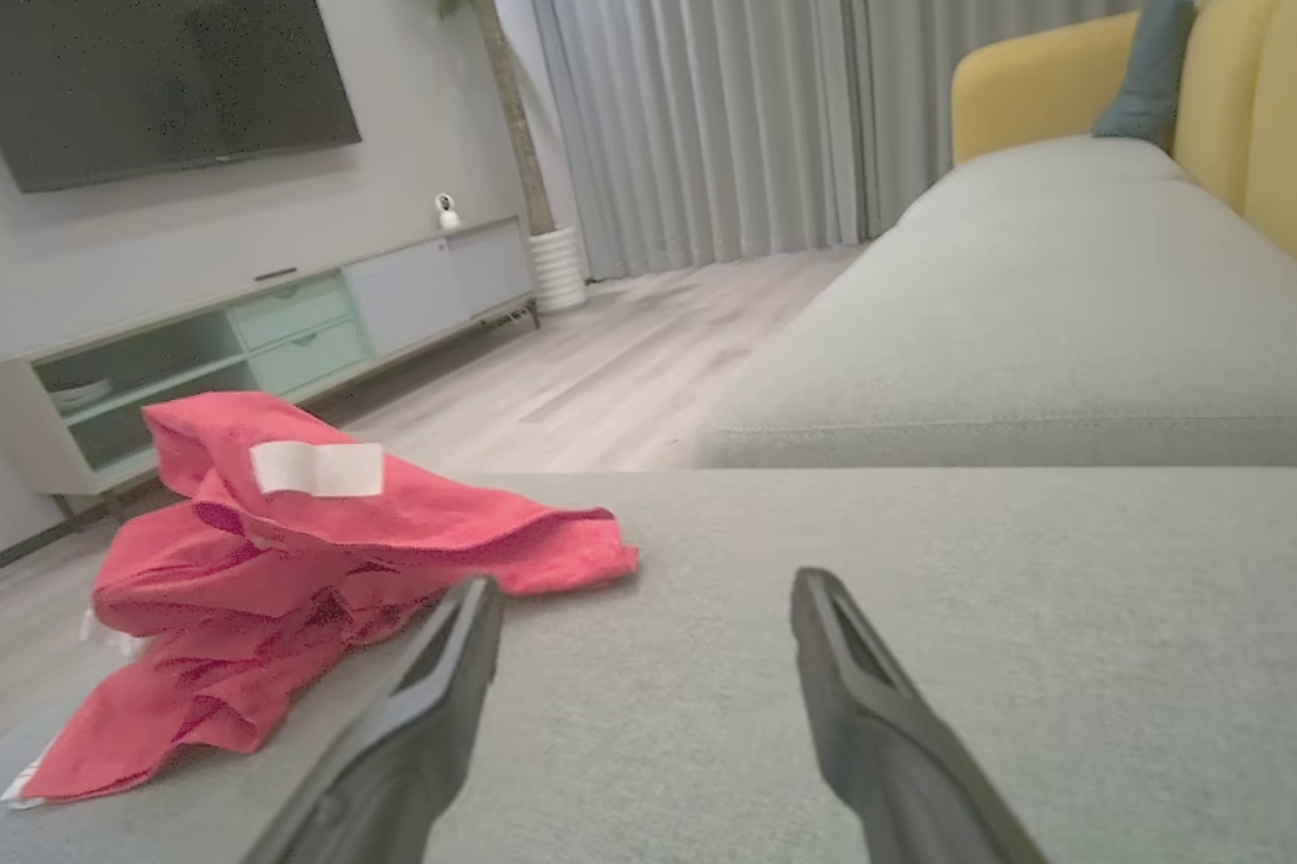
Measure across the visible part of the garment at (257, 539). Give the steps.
True size ≈ 14.9 cm
Opposite edges: (191, 398), (320, 674)
Size in pixels = √((320 - 191)² + (674 - 398)²) = 305 px
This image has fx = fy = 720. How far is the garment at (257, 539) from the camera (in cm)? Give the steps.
Depth = focal length × true size / size in pixels = 720 × 14.9 / 305 = 35.2 cm
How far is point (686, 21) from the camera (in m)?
3.448
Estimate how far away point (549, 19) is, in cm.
374.6
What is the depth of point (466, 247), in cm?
292.5
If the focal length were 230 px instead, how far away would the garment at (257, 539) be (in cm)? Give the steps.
Depth = focal length × true size / size in pixels = 230 × 14.9 / 305 = 11.2 cm
